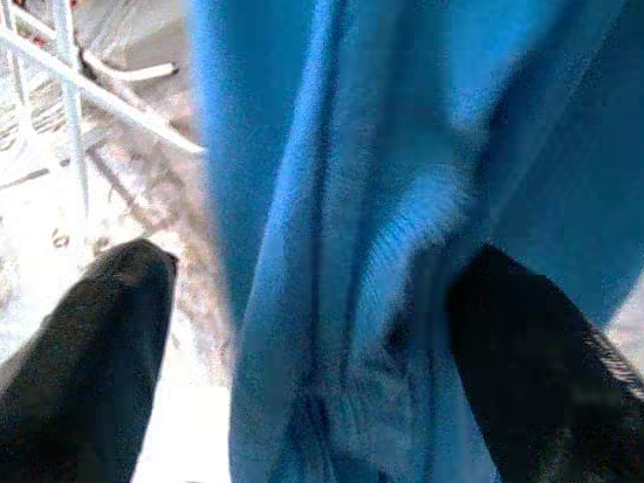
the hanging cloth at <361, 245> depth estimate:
7.1 cm
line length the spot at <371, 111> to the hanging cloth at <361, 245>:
2.0 cm
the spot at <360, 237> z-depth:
7.1 cm
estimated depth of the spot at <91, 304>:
6.7 cm
